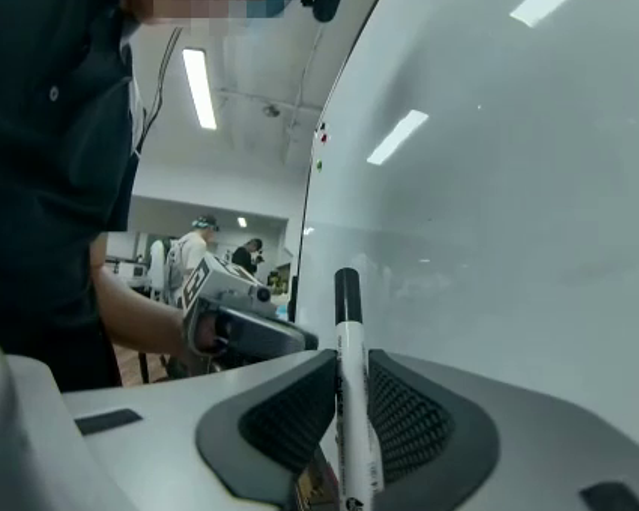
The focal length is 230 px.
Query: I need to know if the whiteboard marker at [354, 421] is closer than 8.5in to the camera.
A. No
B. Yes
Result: B.
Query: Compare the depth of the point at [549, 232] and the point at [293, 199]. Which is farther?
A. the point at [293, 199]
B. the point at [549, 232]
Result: A.
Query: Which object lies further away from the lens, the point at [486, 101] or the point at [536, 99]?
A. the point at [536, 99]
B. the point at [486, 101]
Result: B.
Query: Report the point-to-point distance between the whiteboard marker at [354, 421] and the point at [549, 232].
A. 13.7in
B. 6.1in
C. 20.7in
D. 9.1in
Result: B.
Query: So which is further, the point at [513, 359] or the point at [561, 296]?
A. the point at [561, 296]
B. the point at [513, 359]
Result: B.
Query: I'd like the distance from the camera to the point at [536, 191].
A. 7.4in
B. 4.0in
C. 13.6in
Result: B.
